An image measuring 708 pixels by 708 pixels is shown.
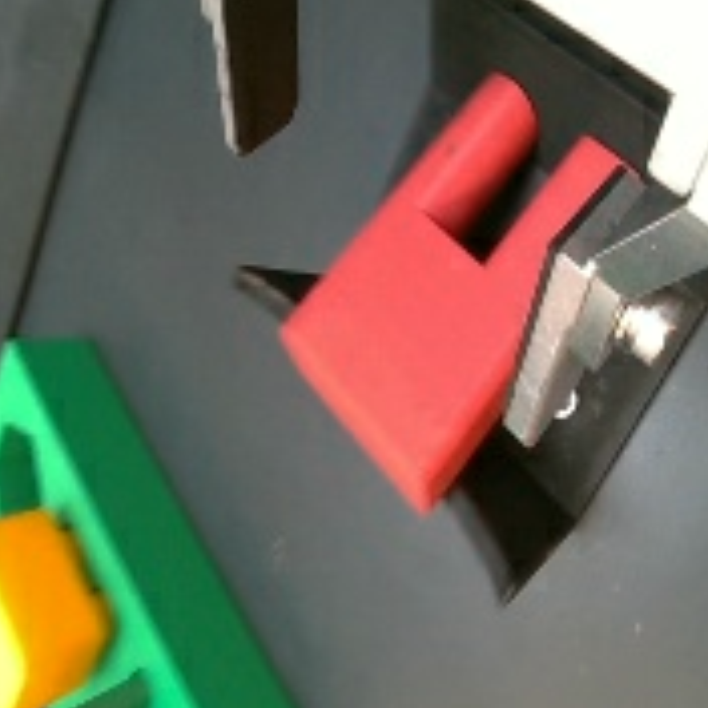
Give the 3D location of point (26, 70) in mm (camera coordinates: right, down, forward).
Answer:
(-191, -124, 362)

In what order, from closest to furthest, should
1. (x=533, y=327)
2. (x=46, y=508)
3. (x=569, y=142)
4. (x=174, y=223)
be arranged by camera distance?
(x=533, y=327)
(x=569, y=142)
(x=46, y=508)
(x=174, y=223)

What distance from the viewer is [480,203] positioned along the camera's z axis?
21.2 cm

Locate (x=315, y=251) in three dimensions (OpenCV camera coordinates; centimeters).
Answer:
(-1.8, -3.5, 29.1)

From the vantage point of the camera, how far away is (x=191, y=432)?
33.7cm

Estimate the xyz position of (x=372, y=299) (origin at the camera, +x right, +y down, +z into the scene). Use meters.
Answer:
(0.005, -0.012, 0.192)

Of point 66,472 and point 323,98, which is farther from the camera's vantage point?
point 66,472

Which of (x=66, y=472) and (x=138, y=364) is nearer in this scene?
(x=66, y=472)

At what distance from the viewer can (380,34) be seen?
0.272 metres

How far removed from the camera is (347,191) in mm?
281

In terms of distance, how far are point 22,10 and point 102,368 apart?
15.8cm

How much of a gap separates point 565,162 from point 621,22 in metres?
0.139

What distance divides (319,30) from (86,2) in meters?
0.157

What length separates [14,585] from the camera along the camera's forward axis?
0.887ft

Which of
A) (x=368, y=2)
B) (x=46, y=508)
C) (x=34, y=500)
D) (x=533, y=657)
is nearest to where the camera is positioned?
(x=533, y=657)

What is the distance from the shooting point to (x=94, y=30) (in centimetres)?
36.3

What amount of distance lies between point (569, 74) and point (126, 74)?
26.0cm

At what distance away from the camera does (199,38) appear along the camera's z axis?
0.328 metres

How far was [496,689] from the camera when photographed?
0.249m

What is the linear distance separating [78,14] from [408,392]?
29.1 cm

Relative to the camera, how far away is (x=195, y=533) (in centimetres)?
33.6

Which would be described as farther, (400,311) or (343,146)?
(343,146)

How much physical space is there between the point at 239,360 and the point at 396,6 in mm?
145
